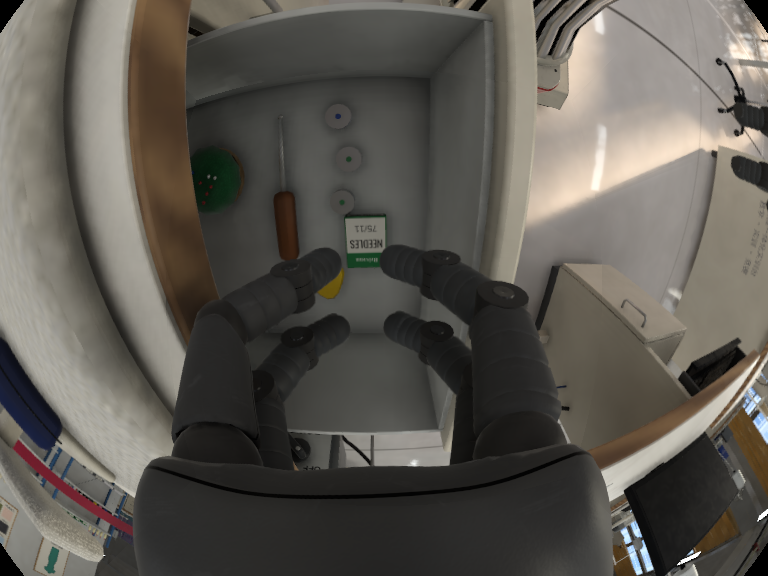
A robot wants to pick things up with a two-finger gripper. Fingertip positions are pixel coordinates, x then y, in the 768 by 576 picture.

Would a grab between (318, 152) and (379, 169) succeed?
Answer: Yes

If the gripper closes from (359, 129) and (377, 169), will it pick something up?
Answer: No

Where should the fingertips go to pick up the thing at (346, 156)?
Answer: [[339, 139], [359, 178]]

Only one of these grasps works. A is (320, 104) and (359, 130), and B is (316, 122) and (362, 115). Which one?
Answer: B

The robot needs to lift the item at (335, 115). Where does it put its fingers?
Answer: [[312, 119], [366, 115]]

